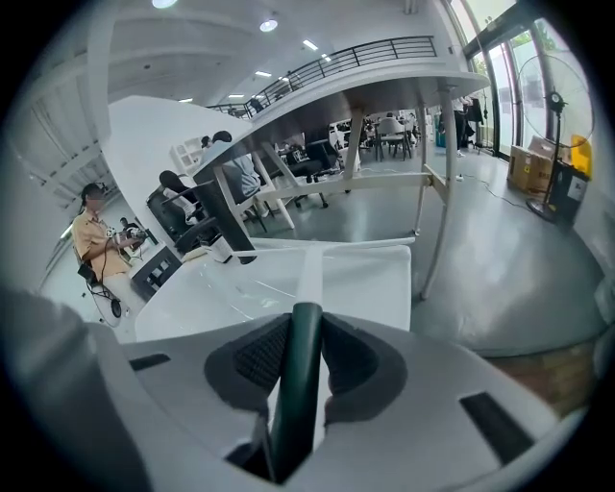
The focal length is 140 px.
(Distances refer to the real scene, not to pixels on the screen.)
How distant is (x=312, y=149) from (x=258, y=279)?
4.692 feet

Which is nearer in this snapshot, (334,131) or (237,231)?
(237,231)

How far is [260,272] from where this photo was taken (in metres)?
0.265

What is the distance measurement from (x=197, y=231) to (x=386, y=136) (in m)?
3.234

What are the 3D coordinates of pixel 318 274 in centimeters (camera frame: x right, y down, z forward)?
(1.0, 2.6, 12.3)

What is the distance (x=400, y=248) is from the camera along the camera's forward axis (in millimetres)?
187

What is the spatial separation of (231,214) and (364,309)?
0.863ft

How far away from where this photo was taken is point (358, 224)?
1052 millimetres

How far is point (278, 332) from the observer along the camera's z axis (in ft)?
0.286

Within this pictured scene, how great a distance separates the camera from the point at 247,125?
3469 mm

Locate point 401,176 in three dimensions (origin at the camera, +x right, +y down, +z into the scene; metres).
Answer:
(0.377, -0.268, 0.487)

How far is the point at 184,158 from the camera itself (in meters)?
2.277

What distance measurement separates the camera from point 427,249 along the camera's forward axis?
2.223 feet

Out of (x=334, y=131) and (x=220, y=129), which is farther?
(x=334, y=131)

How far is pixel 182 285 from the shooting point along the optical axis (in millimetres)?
326

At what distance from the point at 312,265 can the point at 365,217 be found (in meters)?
1.090

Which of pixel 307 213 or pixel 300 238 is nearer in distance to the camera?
pixel 300 238
